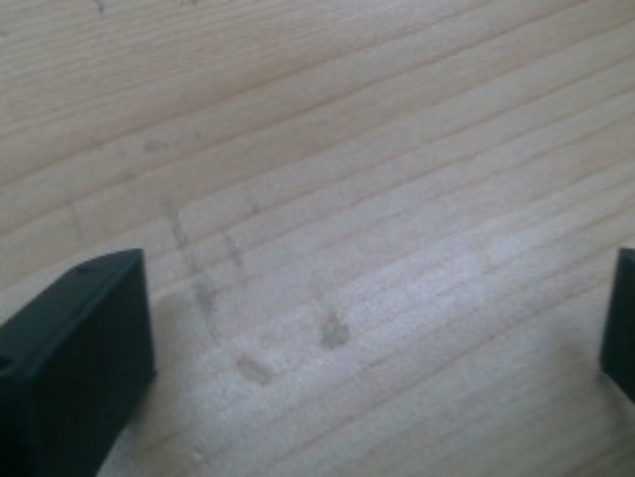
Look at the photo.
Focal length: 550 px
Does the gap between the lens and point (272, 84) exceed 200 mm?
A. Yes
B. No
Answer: B. No
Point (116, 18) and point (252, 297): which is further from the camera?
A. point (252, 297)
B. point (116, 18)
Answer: B. point (116, 18)
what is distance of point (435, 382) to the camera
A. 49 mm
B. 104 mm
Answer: B. 104 mm
